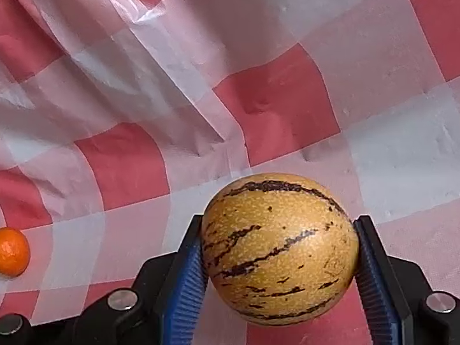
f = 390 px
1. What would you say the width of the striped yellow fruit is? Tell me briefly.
1.7 inches wide.
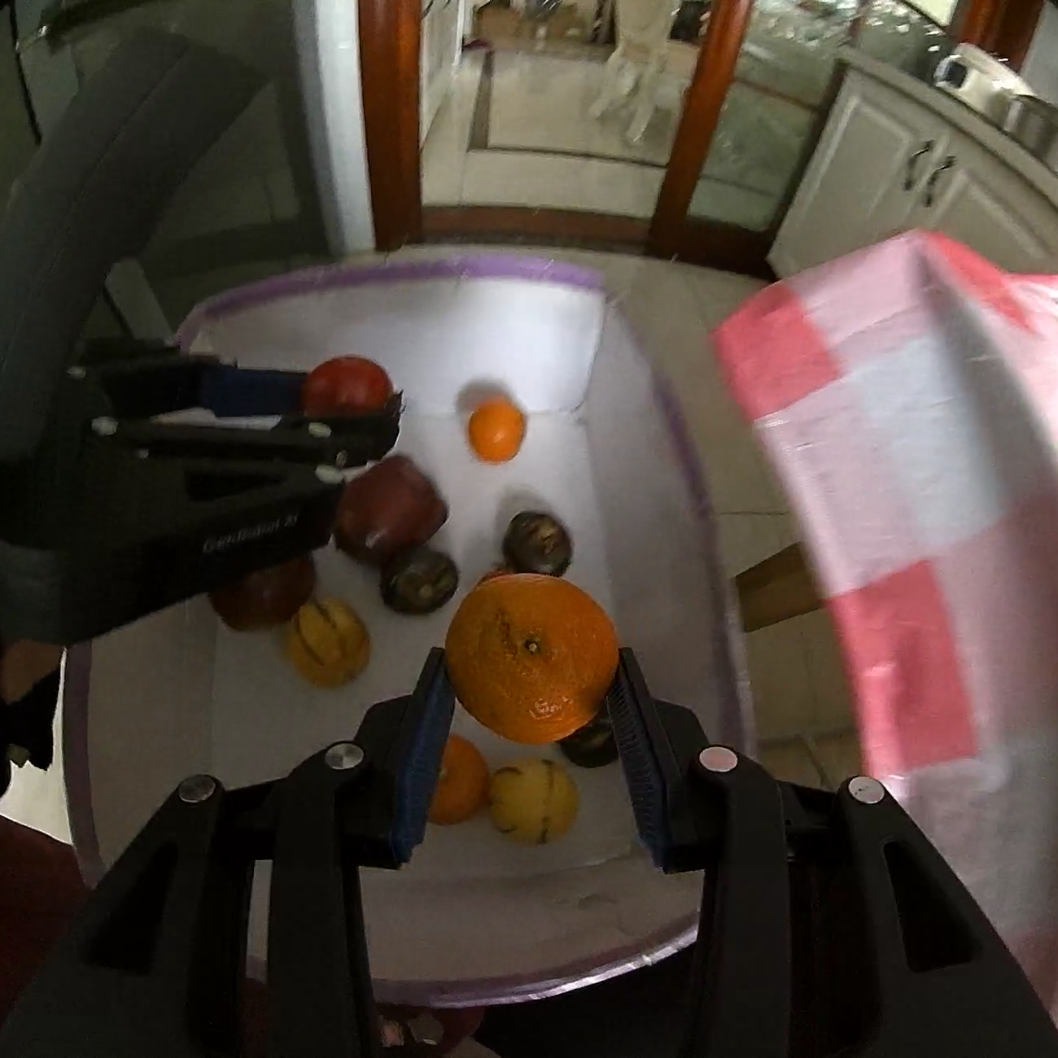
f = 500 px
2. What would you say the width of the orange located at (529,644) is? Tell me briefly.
1.5 inches wide.
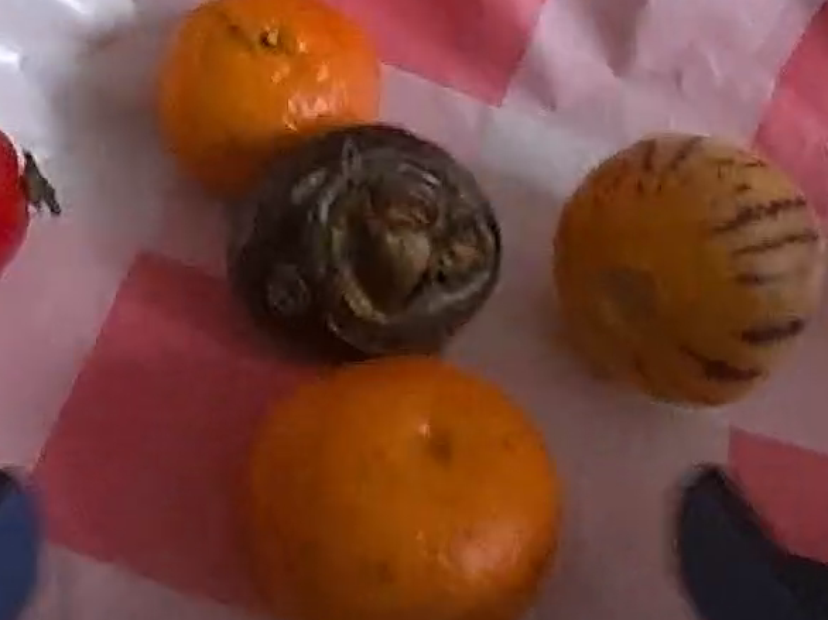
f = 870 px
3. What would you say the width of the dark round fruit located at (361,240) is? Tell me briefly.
1.5 inches wide.
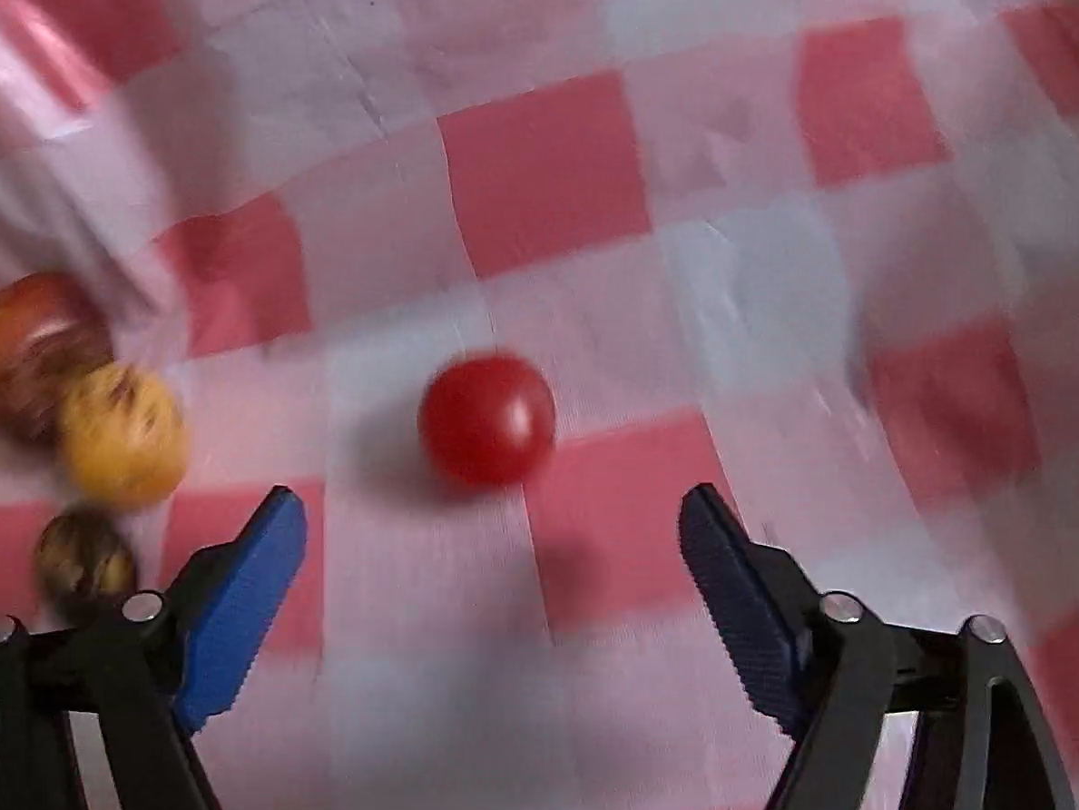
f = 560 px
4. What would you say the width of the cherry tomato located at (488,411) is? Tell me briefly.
1.4 inches wide.
